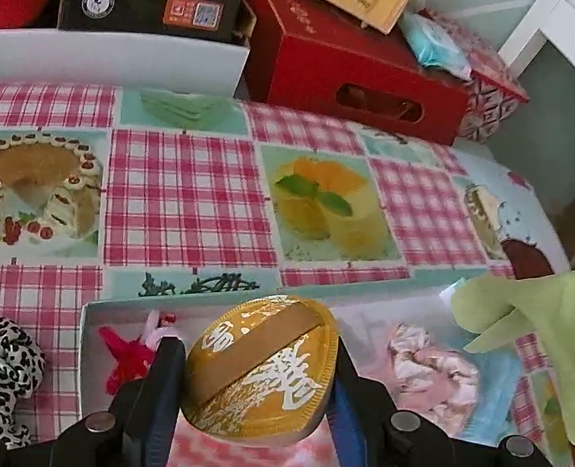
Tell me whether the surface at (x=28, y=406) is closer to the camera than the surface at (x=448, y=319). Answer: yes
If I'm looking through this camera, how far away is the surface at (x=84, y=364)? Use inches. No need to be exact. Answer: 7
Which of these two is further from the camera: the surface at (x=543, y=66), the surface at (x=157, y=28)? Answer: surface at (x=543, y=66)
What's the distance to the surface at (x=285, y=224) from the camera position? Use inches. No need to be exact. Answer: 12
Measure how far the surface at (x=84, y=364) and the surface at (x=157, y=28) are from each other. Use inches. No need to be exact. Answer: 12
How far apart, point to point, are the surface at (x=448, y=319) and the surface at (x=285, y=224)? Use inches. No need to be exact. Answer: 6
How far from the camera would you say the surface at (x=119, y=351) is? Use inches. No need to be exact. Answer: 7
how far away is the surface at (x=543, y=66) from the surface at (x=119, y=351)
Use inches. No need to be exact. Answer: 43
